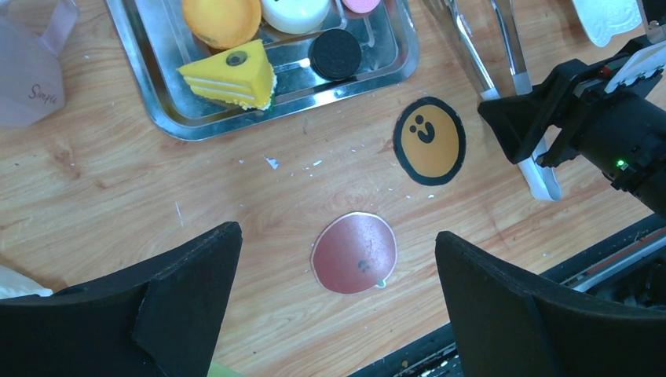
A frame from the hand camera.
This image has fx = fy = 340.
Q: Where would you grab the pink mug, its right or left side, to pull it out toward the nearest side edge of the image?
[A] left
[B] right
A: A
Q: Is the pink mug's pixel x-coordinate less than half the image width?
[A] no
[B] yes
A: B
